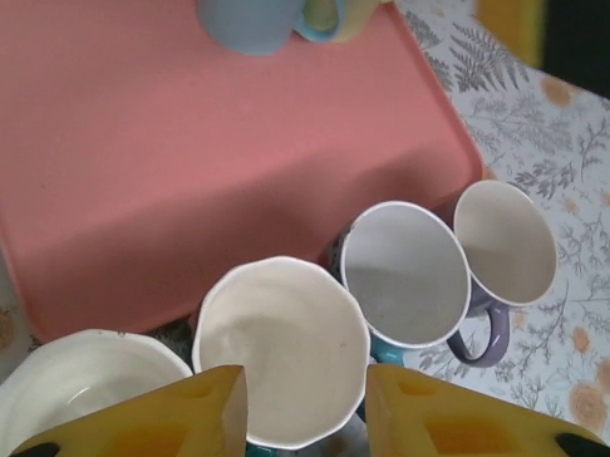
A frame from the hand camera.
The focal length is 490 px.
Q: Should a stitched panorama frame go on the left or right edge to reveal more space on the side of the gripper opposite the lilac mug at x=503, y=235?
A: left
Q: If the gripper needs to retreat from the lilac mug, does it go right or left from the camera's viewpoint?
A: left
